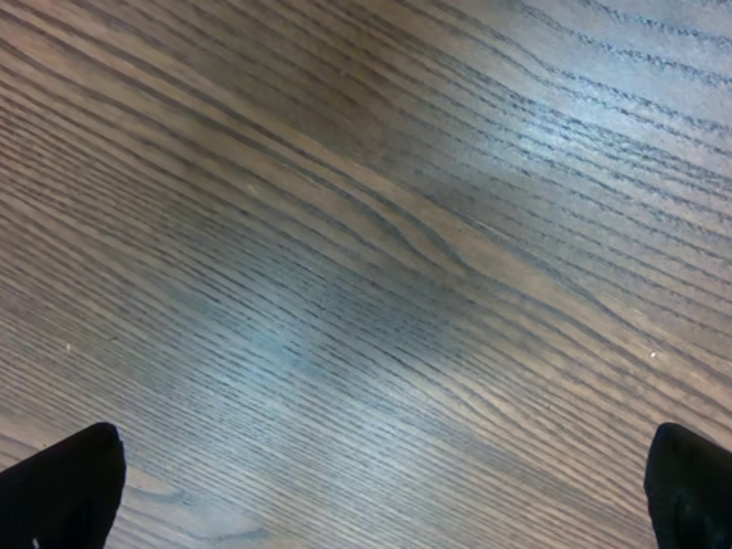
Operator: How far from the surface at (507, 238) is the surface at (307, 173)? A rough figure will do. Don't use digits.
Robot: sixty-eight millimetres
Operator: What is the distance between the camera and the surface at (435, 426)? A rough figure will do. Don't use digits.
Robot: one hundred eighty-nine millimetres
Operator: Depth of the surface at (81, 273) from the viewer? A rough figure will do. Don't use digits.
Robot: one hundred eighty-one millimetres
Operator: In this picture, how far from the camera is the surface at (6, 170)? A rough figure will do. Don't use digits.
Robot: one hundred seventy millimetres
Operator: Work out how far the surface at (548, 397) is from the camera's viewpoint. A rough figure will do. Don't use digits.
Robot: one hundred eighty millimetres
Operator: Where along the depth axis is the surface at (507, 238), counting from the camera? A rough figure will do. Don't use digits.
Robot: one hundred sixty-one millimetres
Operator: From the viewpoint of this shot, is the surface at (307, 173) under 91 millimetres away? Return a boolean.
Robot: false
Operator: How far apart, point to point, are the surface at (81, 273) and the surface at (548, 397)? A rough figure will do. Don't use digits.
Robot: one hundred seventy-six millimetres
